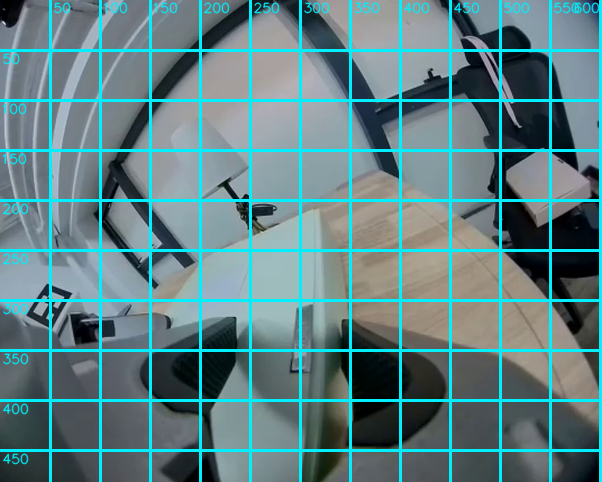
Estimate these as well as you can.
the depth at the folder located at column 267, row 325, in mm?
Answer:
99
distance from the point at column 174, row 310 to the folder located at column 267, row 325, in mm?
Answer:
119
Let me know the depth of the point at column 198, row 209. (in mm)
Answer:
1053
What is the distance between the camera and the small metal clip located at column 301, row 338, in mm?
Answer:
83
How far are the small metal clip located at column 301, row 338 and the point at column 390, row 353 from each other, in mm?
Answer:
45
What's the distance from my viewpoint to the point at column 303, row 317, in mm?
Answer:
94
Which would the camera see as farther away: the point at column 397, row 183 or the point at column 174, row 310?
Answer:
point at column 397, row 183
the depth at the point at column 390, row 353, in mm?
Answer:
53
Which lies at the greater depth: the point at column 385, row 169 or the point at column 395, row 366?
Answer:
point at column 385, row 169
